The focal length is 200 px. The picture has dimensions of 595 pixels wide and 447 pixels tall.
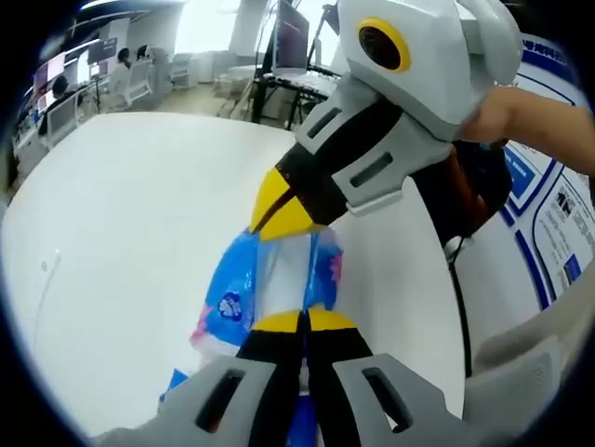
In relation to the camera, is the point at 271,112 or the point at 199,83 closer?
the point at 271,112

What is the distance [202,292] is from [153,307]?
2.08 inches

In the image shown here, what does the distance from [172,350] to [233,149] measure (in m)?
0.316

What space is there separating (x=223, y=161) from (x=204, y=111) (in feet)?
8.839

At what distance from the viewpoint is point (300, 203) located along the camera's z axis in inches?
4.33

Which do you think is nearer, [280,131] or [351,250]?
[351,250]

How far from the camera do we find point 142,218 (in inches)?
7.06

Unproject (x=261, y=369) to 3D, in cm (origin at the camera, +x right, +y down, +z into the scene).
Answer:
(-1.5, 5.0, 5.2)

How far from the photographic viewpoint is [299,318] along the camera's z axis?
0.098 m

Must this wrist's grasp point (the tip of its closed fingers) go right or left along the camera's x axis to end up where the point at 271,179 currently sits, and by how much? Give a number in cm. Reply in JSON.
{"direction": "left", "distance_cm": 1.9}

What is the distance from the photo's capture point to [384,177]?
0.302 ft

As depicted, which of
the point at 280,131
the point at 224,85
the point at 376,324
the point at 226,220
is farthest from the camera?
the point at 224,85

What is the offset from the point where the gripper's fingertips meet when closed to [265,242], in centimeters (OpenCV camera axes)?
(-2.4, -3.6, 0.8)

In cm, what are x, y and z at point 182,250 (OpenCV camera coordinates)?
(-12.6, 3.0, 17.3)

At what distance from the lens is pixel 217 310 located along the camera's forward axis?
105 mm

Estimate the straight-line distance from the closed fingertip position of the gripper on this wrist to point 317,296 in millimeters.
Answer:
12

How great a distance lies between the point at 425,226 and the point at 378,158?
0.290 m

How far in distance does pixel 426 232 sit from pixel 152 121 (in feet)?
2.194

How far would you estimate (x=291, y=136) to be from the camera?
0.408 metres

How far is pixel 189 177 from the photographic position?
0.244m

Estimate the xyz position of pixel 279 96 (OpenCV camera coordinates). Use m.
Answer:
(-0.280, -1.378, 1.839)

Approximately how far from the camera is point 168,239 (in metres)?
0.175

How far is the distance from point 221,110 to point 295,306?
9.655ft

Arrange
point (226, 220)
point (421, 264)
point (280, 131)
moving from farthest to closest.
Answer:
point (280, 131) > point (421, 264) > point (226, 220)

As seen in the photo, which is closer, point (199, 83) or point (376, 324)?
point (376, 324)

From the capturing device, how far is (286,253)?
13.8 cm

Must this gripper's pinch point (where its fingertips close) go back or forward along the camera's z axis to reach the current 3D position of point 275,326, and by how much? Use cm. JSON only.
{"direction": "back", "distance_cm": 4.1}
